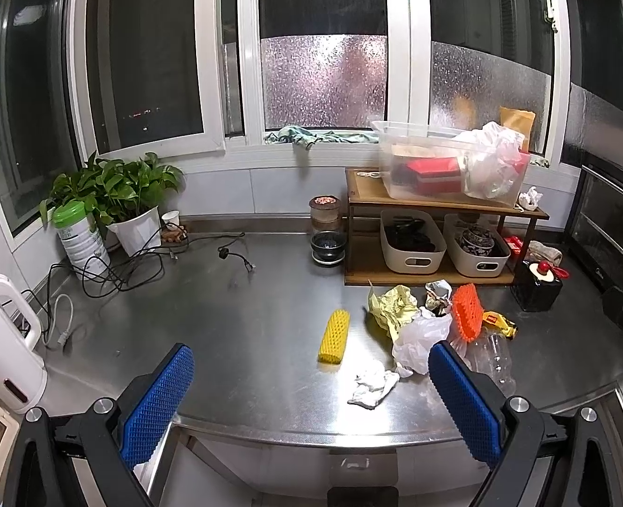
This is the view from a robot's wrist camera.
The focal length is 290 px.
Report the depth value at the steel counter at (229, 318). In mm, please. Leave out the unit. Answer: 537
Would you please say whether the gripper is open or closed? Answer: Open
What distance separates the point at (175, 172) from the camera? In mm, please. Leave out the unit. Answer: 734
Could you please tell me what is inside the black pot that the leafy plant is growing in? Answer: The leafy plant is actually in a white pot, not a black one.
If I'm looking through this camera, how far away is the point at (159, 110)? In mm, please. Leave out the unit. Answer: 653
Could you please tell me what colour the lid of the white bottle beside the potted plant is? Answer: Green
